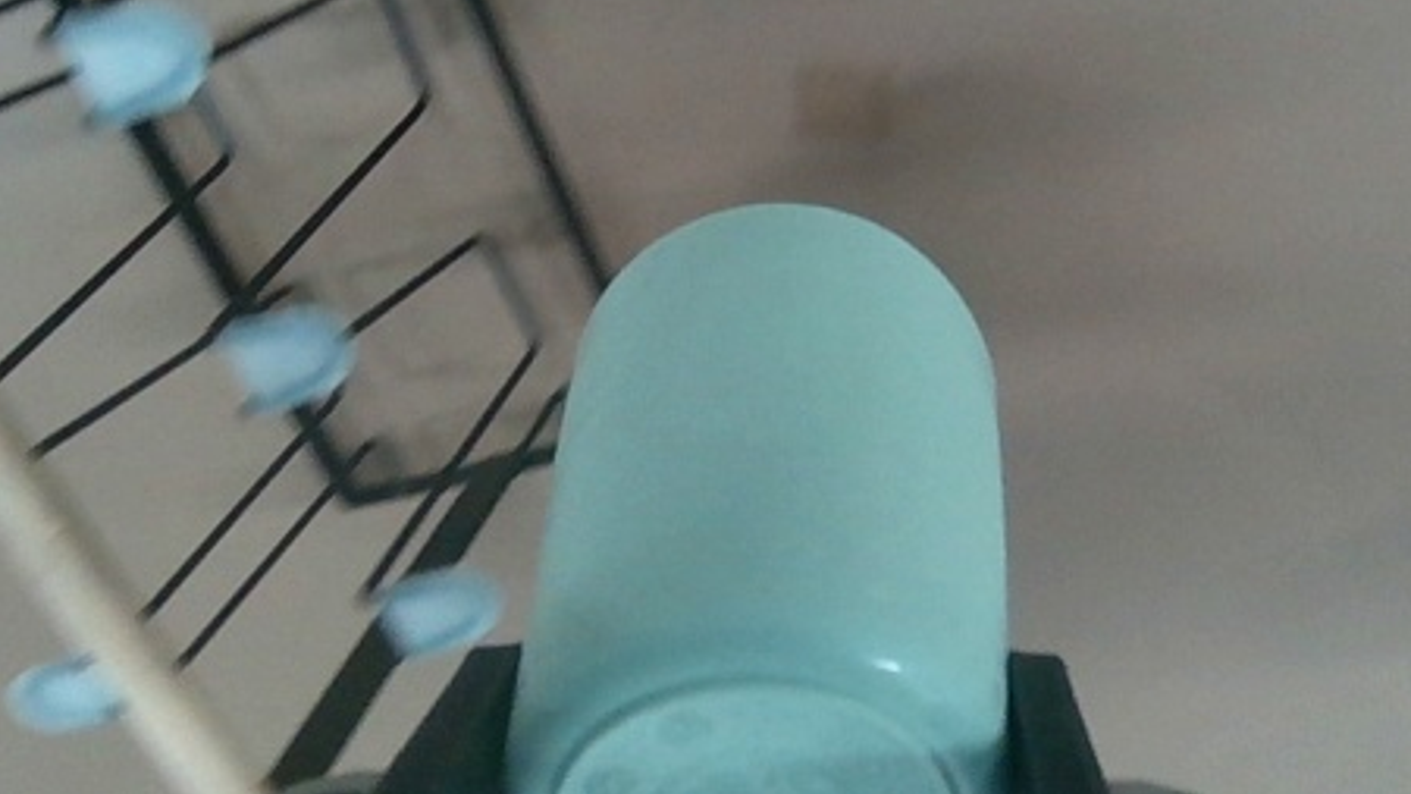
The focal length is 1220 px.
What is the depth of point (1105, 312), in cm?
39.9
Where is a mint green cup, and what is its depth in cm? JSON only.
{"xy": [760, 717], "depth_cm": 12.4}
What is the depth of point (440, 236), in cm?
40.7
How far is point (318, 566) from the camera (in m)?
0.474
